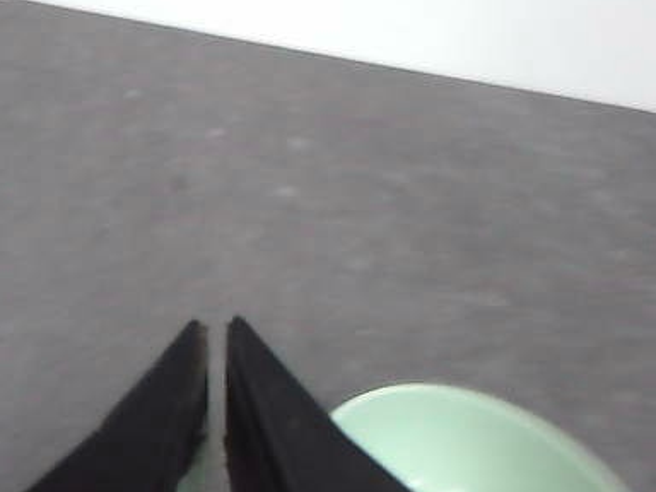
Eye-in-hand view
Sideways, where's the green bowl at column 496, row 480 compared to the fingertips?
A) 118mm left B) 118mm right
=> B) 118mm right
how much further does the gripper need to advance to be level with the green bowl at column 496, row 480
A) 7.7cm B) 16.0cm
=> B) 16.0cm
